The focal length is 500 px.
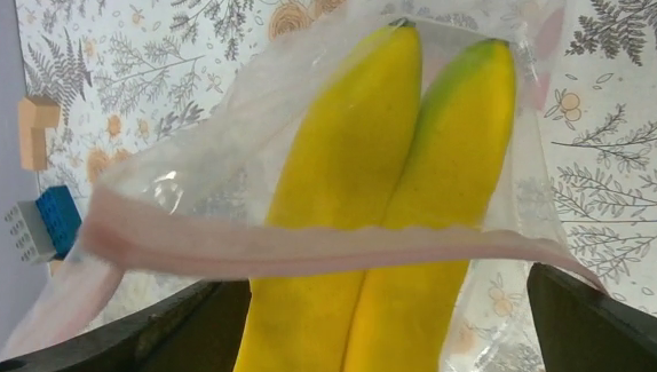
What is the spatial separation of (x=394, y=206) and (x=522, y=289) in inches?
7.51

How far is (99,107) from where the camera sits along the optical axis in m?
0.533

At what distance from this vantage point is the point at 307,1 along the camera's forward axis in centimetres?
37.6

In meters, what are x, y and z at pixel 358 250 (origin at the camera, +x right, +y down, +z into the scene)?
(0.009, 0.019, 0.142)

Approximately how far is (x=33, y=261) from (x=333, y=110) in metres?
0.536

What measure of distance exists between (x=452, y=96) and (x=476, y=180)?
27mm

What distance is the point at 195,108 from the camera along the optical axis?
0.453 m

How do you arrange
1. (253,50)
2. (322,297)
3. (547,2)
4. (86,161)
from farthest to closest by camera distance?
(86,161) → (253,50) → (547,2) → (322,297)

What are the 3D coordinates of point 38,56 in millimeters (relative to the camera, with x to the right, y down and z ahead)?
(-311, -139, 585)

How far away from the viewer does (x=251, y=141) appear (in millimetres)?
411

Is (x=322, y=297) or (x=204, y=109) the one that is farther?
(x=204, y=109)

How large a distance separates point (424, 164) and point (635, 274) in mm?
192

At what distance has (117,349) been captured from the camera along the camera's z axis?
8.7 centimetres

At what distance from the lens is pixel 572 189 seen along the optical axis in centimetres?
27.8

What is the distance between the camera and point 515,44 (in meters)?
0.291

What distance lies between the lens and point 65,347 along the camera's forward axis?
9.3 centimetres

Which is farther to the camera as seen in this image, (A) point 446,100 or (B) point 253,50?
(B) point 253,50

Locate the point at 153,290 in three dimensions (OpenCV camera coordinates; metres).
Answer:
(-0.174, 0.106, 0.516)

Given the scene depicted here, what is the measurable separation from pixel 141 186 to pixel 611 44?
39.8cm

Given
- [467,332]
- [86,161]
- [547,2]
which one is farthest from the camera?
[86,161]

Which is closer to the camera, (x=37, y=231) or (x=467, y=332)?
(x=467, y=332)

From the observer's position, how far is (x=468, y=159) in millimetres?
151

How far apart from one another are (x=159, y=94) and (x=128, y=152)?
0.075 meters
